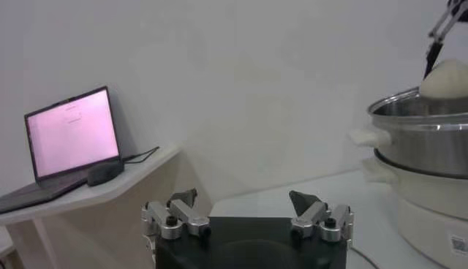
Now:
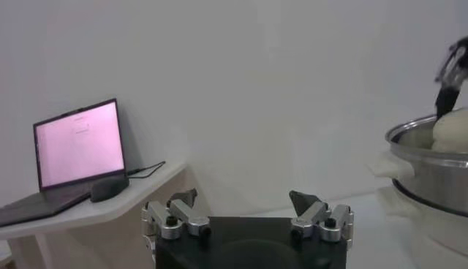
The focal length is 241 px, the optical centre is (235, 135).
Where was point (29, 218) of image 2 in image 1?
[28, 203]
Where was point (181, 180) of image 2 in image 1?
[175, 164]
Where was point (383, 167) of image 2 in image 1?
[364, 137]
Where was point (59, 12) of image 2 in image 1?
out of view
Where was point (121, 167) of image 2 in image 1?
[116, 153]
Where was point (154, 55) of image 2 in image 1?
[143, 40]
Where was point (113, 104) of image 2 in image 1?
[104, 91]
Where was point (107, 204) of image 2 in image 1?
[104, 187]
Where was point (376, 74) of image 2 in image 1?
[362, 53]
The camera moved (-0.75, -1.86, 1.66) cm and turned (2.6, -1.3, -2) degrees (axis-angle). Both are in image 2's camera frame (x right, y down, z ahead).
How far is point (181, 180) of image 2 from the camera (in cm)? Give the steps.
Same point in image 1: (175, 164)
Lens distortion: small
Corrected for the turn = (175, 164) rotated by (-2.6, 1.3, 2) degrees = (179, 173)
Parallax in y = 173 - 180 = -7 px, too small to triangulate
Depth: about 77.5 cm
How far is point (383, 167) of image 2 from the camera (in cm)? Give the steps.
Same point in image 1: (364, 137)
Lens distortion: small
Corrected for the turn = (364, 137) rotated by (-2.6, 1.3, 2) degrees = (371, 153)
Parallax in y = 153 - 167 = -14 px
Pixels from centre = 153 - 135 = 18 px
Depth = (focal length * move down - pixels from centre * move ahead) / parallax = (241 * (-1.86) - 18 * 1.66) / (-14) = (-448.26 - 29.88) / (-14) = -478.14 / (-14) = 34.2 cm
